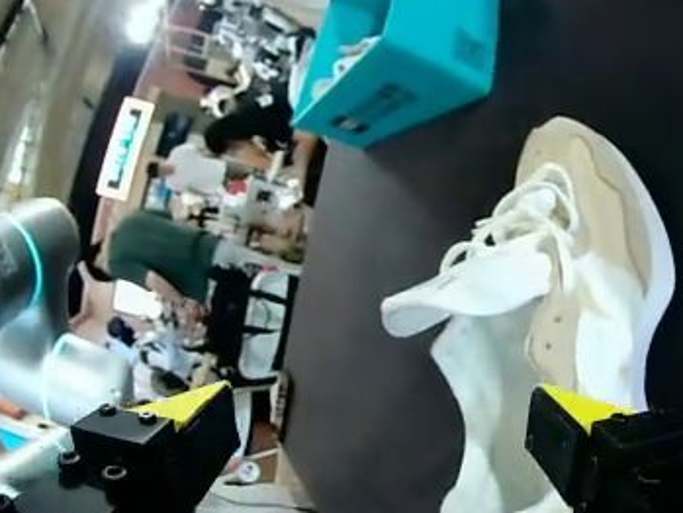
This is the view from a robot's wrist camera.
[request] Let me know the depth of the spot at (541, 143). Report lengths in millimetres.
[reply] The camera is 250 mm from the spot at (541, 143).
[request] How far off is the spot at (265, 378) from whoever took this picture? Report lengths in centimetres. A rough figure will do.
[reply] The camera is 158 cm from the spot at (265, 378).
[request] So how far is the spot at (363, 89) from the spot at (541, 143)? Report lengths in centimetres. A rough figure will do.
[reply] Roughly 29 cm.
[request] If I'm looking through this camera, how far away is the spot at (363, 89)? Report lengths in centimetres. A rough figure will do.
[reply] Depth: 49 cm.
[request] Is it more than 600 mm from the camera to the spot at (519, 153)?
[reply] No.
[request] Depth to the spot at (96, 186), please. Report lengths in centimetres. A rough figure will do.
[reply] Close to 520 cm.
